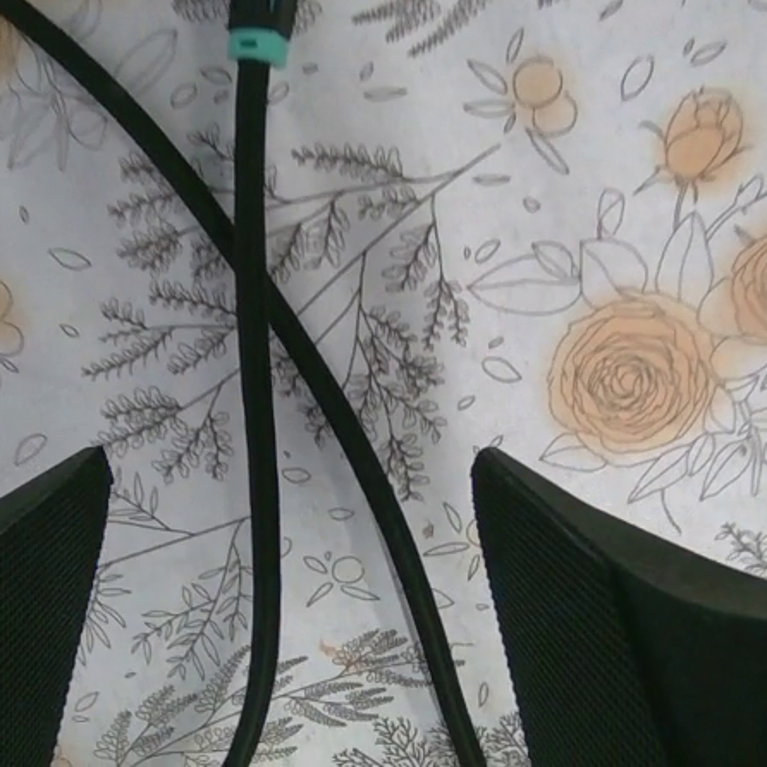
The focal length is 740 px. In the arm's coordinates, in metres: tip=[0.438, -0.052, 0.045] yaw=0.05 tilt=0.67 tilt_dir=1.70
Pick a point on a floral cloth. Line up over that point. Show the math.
Floral cloth: pixel (647, 190)
Spot straight below the gripper: (304, 410)
Gap right in the image ≈ 0.077 m
Gap up in the image ≈ 0.053 m
Image right, in the arm's axes = (cos(yaw), sin(yaw)) = (cos(0.05), sin(0.05)) = (0.999, 0.050)
Image up, in the arm's axes = (-sin(yaw), cos(yaw)) = (-0.050, 0.999)
Move = gap right × image right + gap up × image up = 0.077 × (0.999, 0.050) + 0.053 × (-0.050, 0.999) = (0.074, 0.057) m
New position = tip + move = (0.438, -0.052) + (0.074, 0.057) = (0.512, 0.005) m
Distance to move = √(0.074² + 0.057²) = 0.093 m
Already lined up (within 0.02 m)? 0.093 ≥ 0.02, so no
